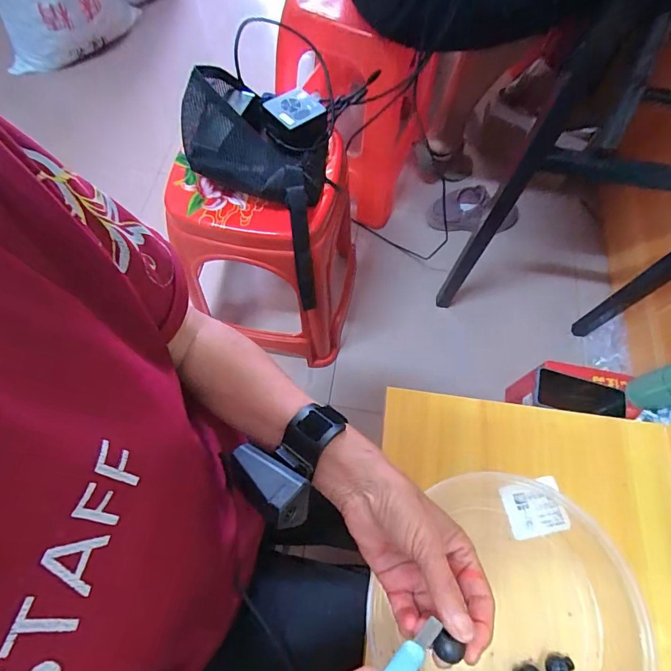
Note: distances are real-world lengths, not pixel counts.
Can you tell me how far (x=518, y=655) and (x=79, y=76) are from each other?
1.663 m

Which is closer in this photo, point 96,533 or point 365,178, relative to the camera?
point 96,533

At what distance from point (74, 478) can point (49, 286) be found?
9.3cm

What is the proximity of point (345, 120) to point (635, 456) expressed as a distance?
95.3 centimetres

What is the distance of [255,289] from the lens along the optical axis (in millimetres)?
1044

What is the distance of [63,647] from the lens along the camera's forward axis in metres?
0.192

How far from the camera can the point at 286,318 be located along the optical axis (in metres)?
1.045

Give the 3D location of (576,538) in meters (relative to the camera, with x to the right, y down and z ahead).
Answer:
(0.228, 0.192, 0.391)

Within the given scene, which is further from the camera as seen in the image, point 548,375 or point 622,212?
point 622,212

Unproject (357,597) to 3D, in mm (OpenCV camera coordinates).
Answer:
(22, 270, 426)

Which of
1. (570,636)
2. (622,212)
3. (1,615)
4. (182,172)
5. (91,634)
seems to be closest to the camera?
(1,615)

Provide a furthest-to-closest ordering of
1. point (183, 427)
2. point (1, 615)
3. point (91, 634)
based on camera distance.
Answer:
point (183, 427)
point (91, 634)
point (1, 615)

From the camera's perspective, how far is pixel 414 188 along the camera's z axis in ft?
3.990

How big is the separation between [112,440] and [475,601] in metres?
0.238

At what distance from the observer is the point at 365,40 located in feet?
2.416

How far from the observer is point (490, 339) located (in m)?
1.070

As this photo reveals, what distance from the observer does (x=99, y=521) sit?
0.698ft

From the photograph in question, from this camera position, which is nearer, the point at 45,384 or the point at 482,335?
the point at 45,384

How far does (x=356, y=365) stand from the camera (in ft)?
3.875

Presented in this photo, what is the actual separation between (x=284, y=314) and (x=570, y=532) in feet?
2.553

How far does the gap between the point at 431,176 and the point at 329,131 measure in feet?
1.967

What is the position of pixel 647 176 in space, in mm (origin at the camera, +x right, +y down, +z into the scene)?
(470, -240, 623)

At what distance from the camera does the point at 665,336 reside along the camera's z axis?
90.3cm
